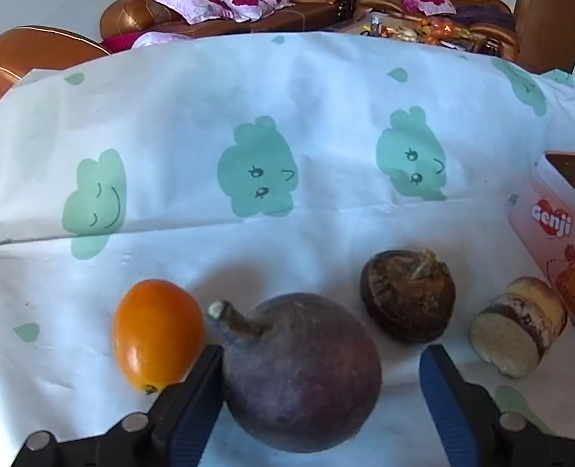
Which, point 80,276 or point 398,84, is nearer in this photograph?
point 80,276

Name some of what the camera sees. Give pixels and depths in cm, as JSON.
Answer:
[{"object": "cake slice", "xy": [516, 329], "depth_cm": 10.5}, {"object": "dark purple fruit", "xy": [303, 376], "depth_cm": 8.8}, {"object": "tabletop", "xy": [276, 107], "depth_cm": 20.5}, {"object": "small orange fruit", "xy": [157, 332], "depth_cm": 11.0}, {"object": "brown fruit", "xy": [408, 297], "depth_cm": 12.6}]

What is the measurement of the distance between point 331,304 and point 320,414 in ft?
0.108

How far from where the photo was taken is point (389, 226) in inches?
6.99

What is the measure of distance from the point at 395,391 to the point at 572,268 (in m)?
0.111

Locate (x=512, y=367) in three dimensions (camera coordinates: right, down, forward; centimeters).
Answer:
(8.8, 5.2, 11.3)

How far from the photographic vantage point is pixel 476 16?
101.45 inches

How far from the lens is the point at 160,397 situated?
0.083 meters

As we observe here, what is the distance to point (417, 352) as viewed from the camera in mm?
131

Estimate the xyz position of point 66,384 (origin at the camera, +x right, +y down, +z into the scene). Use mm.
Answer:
(-92, 59, 117)

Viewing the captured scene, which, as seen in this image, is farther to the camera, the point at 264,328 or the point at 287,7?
the point at 287,7

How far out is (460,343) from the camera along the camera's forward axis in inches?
5.21

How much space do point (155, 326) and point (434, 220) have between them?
0.485 ft

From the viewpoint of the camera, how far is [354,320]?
0.104m

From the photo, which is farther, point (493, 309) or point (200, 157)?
point (200, 157)

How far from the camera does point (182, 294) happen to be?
0.126 m

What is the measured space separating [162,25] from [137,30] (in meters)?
0.171

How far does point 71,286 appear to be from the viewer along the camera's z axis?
0.501 ft
